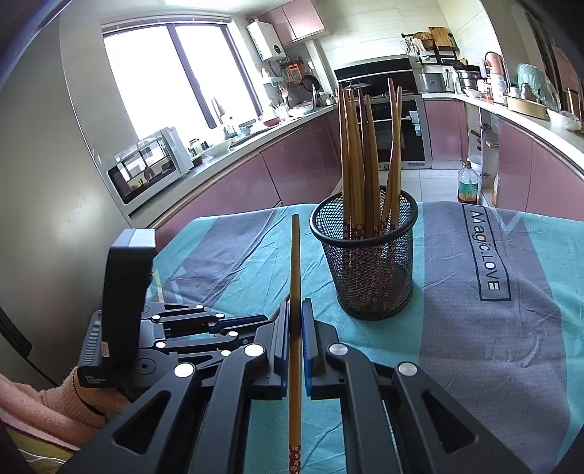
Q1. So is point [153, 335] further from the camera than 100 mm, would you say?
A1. Yes

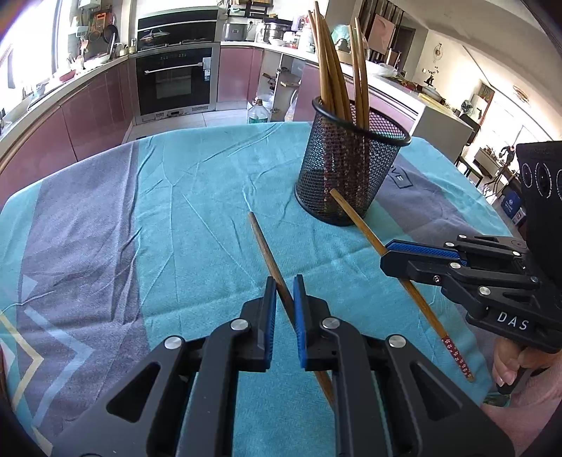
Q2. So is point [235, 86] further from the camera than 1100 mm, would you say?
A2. Yes

